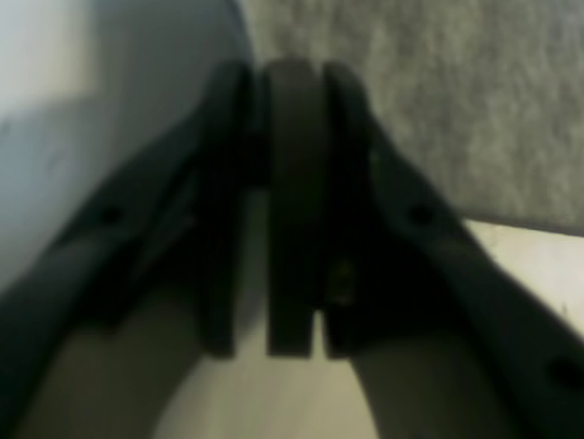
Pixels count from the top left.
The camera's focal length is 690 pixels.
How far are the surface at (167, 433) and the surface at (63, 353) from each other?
I'd say 1.9 inches.
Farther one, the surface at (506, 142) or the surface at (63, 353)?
The surface at (506, 142) is further away.
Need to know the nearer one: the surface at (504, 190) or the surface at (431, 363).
The surface at (431, 363) is in front.
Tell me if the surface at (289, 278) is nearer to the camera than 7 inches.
Yes.
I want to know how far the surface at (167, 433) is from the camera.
The depth is 4.3 inches.
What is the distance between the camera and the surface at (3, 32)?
Roughly 4.3 inches from the viewpoint.
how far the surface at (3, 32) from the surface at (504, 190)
About 3.5 inches apart.
